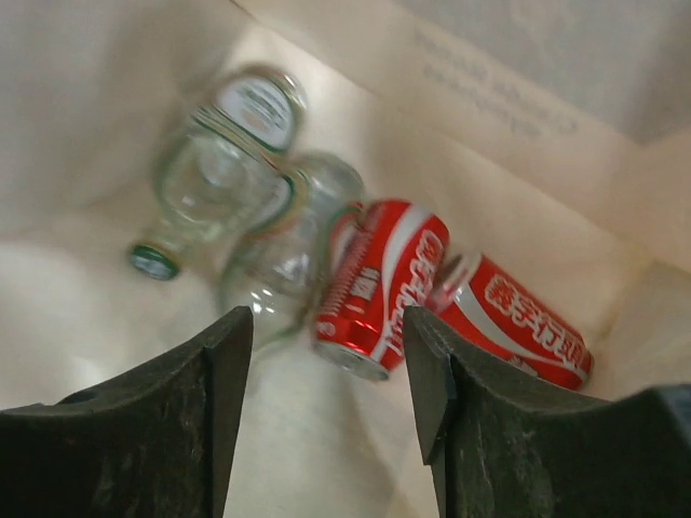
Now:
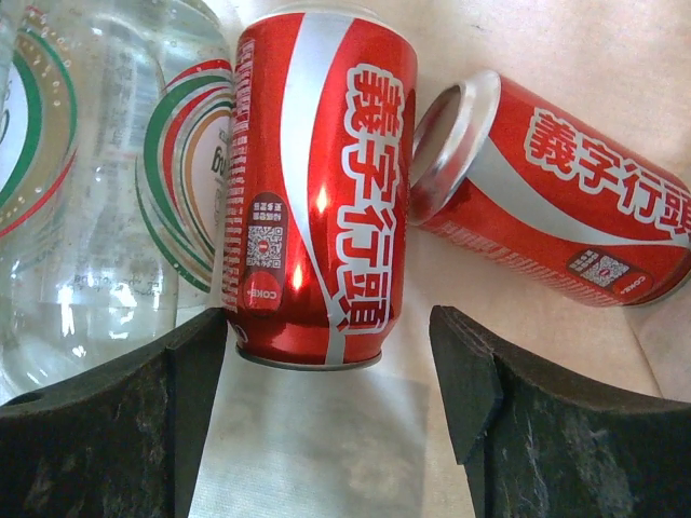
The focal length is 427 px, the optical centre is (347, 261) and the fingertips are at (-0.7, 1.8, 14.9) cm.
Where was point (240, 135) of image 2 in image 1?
[364, 238]
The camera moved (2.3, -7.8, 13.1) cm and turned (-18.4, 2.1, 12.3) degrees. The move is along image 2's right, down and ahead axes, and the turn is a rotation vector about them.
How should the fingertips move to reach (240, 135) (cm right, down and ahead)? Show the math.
Match in image 1: (364, 238)
Lens distortion: small
Without the rotation = (364, 238) rotated by (18.4, -2.1, -12.3) degrees = (328, 92)
Parallax in x = 328 − 240 = 88 px
Pixels from centre = 328 − 347 = -19 px
Depth = (focal length × move right − pixels from centre × move ahead) ÷ parallax = (427 × 2.3 − (-19) × 13.1) ÷ 88 = (982.1 − (-248.9)) ÷ 88 = 1231 ÷ 88 = 14.0 cm
Right of the camera = (x − centre x) × depth ÷ focal length = (240 − 347) × 14.0 ÷ 427 = -3.5 cm
Down from the camera = (y − centre y) × depth ÷ focal length = (135 − 261) × 14.0 ÷ 427 = -4.1 cm
From the fingertips = (right, down, depth) − fingertips = (-3.5, -4.1, 14.0) − (-0.7, 1.8, 14.9) = (-2.8, -5.9, -0.9) cm
Between the fingers? no
